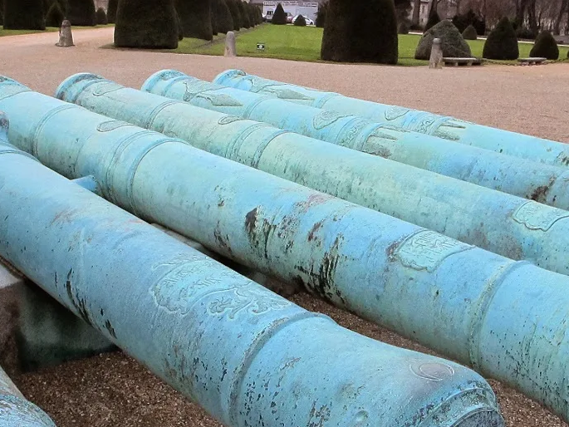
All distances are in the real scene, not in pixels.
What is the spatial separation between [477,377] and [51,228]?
1.96 meters

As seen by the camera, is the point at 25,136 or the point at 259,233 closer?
the point at 259,233

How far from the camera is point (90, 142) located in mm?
4394

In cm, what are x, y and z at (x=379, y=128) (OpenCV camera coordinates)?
(66, -59, 508)

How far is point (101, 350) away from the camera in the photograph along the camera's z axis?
3.77m

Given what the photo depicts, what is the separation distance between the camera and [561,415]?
7.79ft

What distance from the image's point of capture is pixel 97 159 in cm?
427

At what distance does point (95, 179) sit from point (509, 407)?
8.60 ft

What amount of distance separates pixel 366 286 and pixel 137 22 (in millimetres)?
17872

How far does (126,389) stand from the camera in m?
3.45

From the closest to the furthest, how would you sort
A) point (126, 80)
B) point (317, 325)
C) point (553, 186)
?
point (317, 325) < point (553, 186) < point (126, 80)

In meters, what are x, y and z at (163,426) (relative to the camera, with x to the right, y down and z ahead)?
(-0.54, 0.96, 3.17)

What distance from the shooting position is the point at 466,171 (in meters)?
4.52

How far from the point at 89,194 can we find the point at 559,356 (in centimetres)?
210

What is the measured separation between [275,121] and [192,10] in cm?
2053

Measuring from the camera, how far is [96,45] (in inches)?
814

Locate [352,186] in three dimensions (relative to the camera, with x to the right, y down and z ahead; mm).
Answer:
(372, -147, 3967)

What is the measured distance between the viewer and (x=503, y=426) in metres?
1.90

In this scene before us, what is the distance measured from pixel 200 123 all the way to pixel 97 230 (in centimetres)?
213

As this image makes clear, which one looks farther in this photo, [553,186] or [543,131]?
[543,131]

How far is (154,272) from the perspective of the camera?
103 inches

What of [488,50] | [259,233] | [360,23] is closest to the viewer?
[259,233]

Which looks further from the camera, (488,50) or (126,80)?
(488,50)
